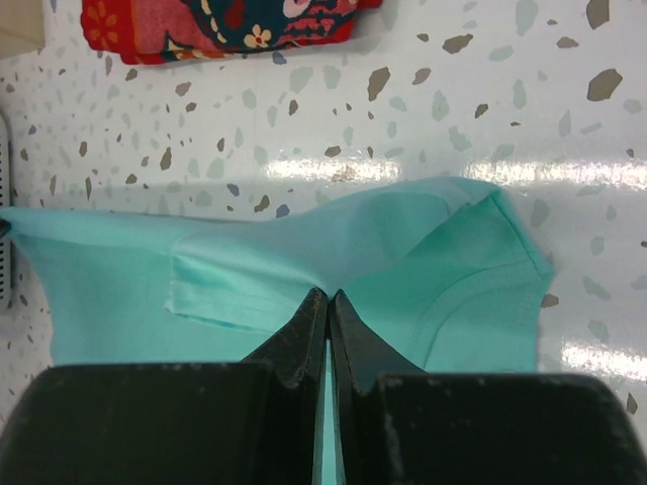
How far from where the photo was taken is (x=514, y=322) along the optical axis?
0.261m

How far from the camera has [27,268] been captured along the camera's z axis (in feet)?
1.776

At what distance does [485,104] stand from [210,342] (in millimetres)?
309

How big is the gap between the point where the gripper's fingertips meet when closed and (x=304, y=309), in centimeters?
3.2

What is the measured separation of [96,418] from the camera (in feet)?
0.102

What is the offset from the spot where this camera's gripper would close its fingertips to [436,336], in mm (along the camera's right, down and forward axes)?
(76, 45, 134)

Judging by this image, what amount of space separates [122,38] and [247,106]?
130 mm

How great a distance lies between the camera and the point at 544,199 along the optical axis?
0.809 ft

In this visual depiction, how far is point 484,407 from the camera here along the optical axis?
0.103ft

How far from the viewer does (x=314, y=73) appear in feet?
1.015

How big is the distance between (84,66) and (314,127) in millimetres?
311

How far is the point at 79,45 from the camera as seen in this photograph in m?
0.441

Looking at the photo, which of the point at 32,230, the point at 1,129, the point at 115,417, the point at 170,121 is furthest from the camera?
the point at 1,129

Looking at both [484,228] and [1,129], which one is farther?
[1,129]

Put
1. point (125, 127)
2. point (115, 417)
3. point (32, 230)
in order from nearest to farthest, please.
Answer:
1. point (115, 417)
2. point (125, 127)
3. point (32, 230)

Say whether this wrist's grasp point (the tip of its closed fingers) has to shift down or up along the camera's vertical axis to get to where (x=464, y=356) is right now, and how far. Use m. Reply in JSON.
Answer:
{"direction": "down", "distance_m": 0.057}

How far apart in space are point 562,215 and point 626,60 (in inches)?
3.59

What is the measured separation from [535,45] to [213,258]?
0.250m

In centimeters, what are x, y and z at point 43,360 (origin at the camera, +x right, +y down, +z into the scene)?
(-40.2, 15.6, 54.9)

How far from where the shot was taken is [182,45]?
33.1cm

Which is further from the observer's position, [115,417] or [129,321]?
[129,321]

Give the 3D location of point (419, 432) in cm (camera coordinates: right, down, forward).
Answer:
(0.7, 1.4, 3.0)

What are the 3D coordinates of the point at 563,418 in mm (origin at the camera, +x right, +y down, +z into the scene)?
(18, 13, 31)

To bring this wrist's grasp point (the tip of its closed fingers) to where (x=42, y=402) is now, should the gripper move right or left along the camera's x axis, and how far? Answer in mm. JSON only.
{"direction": "left", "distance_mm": 22}

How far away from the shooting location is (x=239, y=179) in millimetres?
356

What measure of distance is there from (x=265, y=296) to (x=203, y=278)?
0.057m

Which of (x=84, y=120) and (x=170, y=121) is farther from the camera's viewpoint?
(x=84, y=120)
